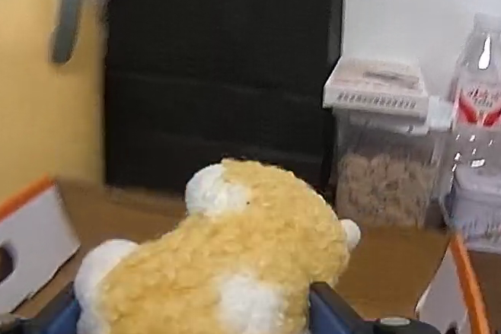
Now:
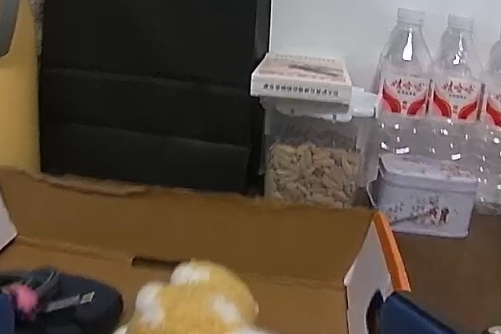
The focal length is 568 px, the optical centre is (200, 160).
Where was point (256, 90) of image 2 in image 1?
[329, 101]
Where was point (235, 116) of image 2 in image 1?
[307, 124]
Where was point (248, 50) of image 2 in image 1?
[321, 56]
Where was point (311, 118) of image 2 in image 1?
[386, 130]
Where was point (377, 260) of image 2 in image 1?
[453, 290]
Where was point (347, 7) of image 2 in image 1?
[423, 11]
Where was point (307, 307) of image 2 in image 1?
hidden
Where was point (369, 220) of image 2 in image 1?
[446, 244]
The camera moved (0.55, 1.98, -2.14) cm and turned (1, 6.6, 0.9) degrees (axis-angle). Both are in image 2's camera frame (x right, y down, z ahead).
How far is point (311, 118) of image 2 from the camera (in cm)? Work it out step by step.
Same point in image 1: (386, 130)
Lens distortion: too large to triangulate
Depth ≈ 56.7 cm
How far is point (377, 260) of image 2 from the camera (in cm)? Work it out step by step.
Same point in image 1: (453, 290)
Lens distortion: too large to triangulate
Depth ≈ 37.8 cm
